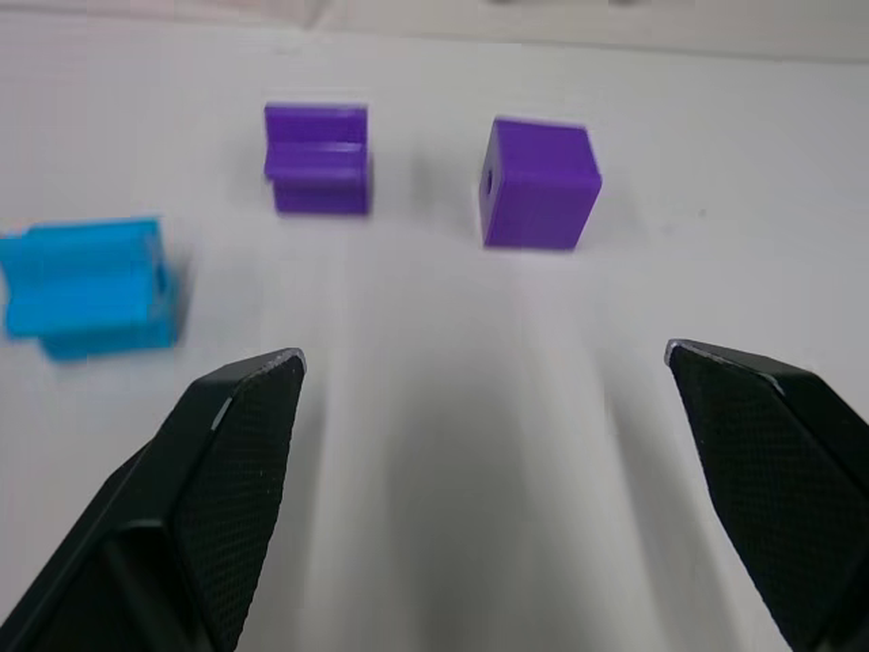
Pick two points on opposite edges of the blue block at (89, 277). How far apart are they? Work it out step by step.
Physical span ≈ 3.3 cm
Opposite edges: (85, 223), (96, 355)
Span in pixels = √((96 - 85)² + (355 - 223)²) = 132 px
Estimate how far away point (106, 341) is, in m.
0.131
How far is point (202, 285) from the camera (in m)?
0.156
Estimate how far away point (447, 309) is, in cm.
16.4
